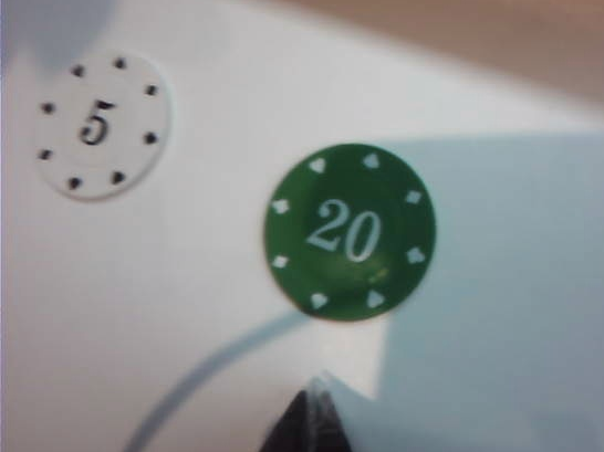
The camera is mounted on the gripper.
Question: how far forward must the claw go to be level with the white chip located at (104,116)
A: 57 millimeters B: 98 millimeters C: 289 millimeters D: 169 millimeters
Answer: A

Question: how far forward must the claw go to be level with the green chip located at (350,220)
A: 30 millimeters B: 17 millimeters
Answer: A

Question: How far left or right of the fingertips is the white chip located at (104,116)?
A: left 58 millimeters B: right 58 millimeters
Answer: A

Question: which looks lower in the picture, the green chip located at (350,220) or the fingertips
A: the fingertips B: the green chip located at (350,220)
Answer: A

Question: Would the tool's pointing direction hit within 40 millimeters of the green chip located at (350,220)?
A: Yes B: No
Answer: A

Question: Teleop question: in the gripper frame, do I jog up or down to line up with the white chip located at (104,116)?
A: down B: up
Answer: B

